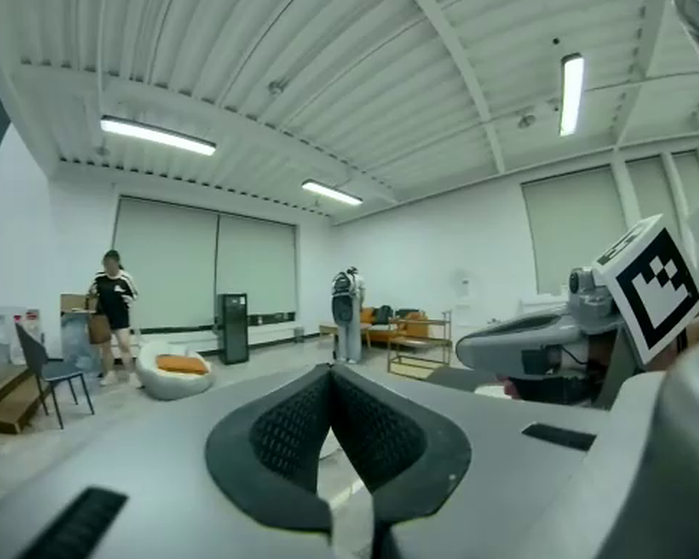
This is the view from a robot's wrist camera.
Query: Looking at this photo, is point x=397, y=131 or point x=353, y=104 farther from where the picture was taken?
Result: point x=397, y=131
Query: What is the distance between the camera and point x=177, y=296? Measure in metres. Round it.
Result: 3.0
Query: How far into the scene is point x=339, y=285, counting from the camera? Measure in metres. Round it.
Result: 3.2
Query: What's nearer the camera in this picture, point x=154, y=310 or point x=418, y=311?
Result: point x=154, y=310
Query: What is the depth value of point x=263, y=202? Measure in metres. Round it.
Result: 4.1
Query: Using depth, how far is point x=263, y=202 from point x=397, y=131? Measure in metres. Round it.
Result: 3.0
